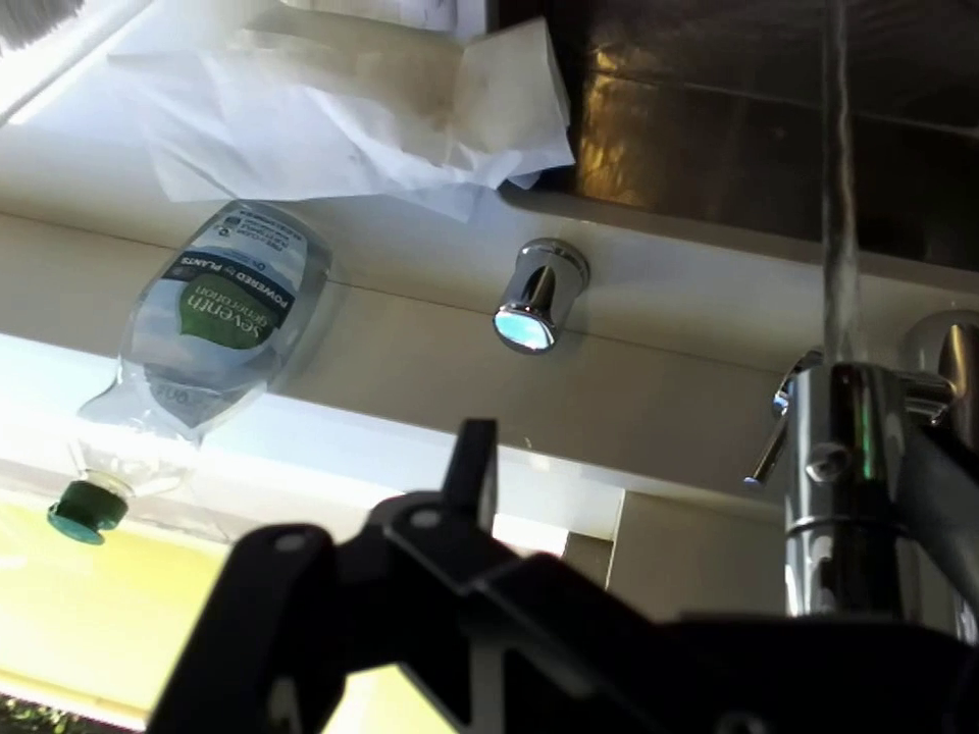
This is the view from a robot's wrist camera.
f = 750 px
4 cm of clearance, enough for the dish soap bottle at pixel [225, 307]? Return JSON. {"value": false}
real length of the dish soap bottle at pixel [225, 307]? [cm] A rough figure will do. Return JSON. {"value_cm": 22}
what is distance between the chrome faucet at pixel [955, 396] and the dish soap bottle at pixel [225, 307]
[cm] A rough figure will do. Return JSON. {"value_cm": 41}
